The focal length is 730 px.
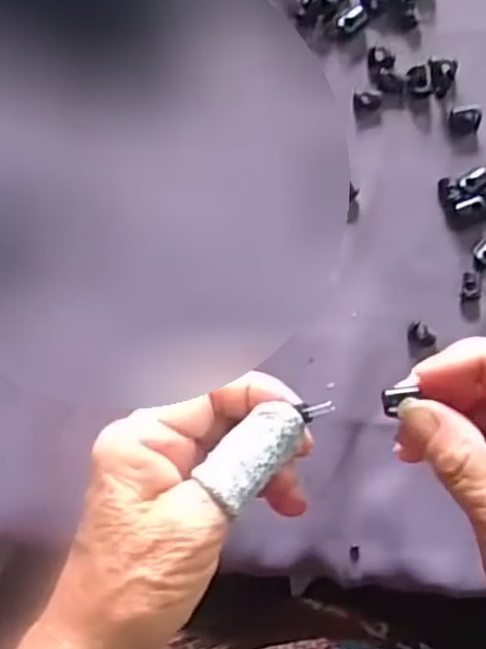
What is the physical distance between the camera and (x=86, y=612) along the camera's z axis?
0.813 ft

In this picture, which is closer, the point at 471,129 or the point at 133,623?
the point at 133,623

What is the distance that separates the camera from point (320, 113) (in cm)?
36.6

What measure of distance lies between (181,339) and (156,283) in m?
0.030

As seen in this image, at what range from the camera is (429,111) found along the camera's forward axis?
14.55 inches

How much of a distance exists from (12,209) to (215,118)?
0.353 ft

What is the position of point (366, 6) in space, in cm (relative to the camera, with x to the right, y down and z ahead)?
(6.2, -15.9, 37.1)

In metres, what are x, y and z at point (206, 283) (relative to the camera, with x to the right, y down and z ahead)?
(-0.018, -0.020, 0.361)

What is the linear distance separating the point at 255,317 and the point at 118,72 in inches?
5.32

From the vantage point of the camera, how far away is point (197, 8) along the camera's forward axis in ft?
1.207

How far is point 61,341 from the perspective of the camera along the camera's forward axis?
35.7cm

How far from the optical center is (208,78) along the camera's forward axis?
368mm

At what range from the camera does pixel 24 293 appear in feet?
1.170

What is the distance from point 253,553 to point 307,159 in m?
0.192

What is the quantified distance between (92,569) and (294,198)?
19.9 centimetres

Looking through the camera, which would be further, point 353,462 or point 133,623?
point 353,462

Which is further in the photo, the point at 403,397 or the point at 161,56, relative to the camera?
the point at 161,56

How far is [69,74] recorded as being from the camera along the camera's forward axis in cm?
35.8

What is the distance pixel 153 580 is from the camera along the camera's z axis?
0.245 m

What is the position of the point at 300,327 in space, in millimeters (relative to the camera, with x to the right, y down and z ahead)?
(28, 2, 352)

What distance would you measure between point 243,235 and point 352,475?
5.04 inches
